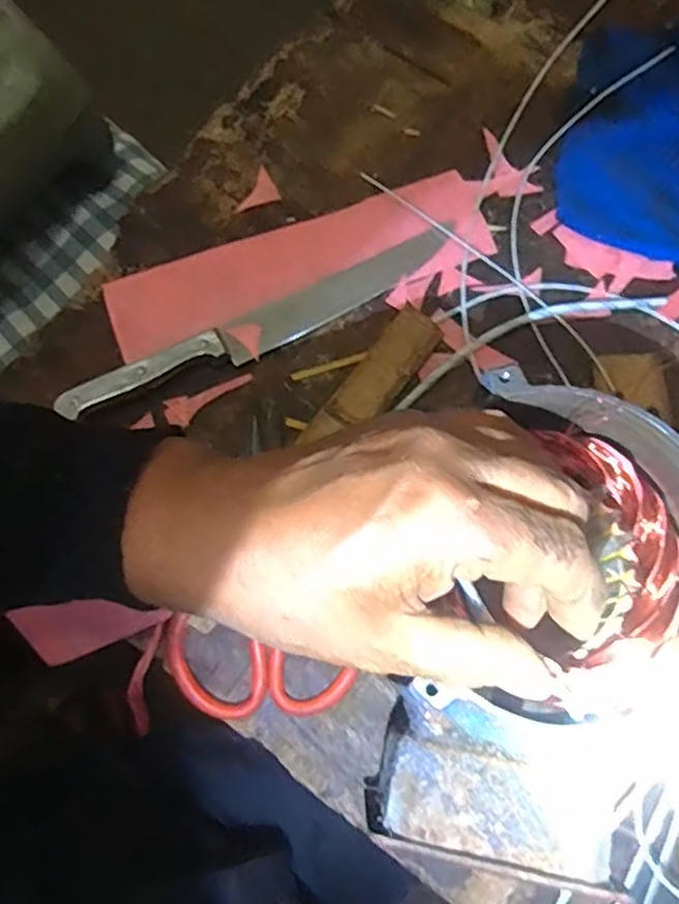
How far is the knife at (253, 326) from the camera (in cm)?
46.1
